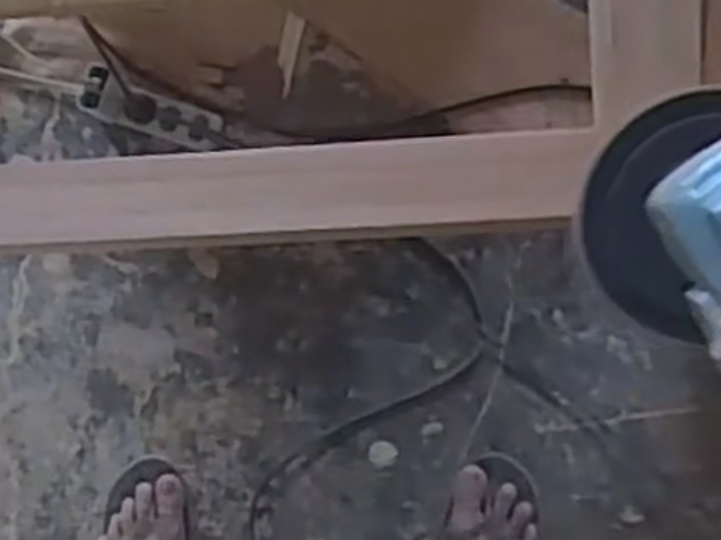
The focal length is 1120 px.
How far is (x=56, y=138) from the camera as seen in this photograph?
1237mm

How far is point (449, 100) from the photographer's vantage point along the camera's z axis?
122.8cm

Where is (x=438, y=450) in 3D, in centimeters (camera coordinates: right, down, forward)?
(8.3, 19.5, 121.5)

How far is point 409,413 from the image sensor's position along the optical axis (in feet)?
4.005

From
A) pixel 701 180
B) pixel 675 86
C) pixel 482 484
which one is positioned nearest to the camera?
pixel 701 180

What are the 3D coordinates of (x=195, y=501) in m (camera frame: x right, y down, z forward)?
(-0.184, 0.260, 1.227)

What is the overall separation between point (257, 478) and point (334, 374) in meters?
0.144

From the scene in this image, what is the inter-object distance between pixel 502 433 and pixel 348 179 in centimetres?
76.1

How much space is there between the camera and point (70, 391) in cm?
123.8

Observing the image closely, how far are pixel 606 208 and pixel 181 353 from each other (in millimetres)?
854

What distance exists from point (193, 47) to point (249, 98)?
0.082 m

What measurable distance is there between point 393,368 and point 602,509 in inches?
10.50

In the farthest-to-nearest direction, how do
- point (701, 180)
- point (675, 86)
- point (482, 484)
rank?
1. point (482, 484)
2. point (675, 86)
3. point (701, 180)

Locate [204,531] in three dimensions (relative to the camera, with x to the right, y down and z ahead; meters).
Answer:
(-0.174, 0.293, 1.227)

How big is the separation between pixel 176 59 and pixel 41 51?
0.158 metres

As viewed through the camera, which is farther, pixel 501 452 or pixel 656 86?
pixel 501 452

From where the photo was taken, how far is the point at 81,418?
1.236m

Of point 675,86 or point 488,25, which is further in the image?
point 488,25

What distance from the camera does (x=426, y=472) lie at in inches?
47.81

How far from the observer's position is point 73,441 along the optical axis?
1235 mm

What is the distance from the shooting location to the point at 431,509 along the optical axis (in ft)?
3.975

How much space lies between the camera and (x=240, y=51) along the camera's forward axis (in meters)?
1.218
